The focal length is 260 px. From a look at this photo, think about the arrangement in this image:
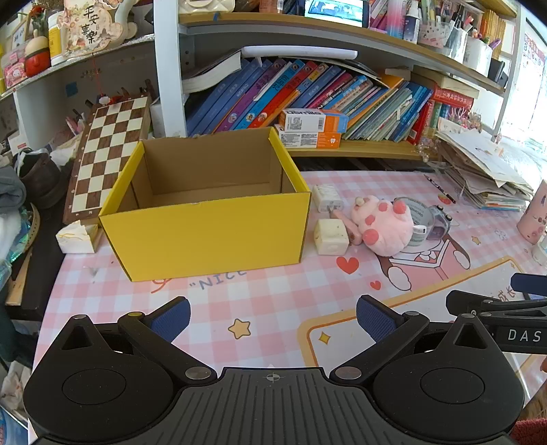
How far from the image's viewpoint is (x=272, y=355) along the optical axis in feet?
0.818

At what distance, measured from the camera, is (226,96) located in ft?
1.635

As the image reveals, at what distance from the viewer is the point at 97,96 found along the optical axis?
1.688 ft

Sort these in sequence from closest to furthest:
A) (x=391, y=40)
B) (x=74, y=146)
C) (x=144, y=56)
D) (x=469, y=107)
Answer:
1. (x=391, y=40)
2. (x=74, y=146)
3. (x=144, y=56)
4. (x=469, y=107)

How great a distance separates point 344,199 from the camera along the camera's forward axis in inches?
18.89

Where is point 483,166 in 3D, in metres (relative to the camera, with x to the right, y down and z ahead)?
(0.449, -0.127, 0.404)

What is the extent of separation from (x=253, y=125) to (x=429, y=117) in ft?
1.663

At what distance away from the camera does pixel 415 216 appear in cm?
43.0

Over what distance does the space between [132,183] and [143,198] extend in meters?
0.062

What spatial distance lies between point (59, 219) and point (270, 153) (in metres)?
0.414

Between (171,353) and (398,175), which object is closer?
(171,353)

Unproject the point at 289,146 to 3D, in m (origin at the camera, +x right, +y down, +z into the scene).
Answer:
(0.035, -0.166, 0.542)

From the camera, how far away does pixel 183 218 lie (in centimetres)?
26.2

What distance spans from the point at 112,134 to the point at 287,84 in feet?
1.246

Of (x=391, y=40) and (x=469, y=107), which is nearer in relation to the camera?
(x=391, y=40)

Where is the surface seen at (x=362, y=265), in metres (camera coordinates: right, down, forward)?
(0.130, 0.062, 0.354)

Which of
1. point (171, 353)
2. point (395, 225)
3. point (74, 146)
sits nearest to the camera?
point (171, 353)

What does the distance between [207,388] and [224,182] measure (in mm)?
452

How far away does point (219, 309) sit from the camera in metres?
0.290

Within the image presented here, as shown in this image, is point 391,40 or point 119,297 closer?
point 119,297

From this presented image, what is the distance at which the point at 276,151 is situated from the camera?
395mm

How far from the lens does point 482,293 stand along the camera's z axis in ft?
1.014

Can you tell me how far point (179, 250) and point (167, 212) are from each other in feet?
0.192
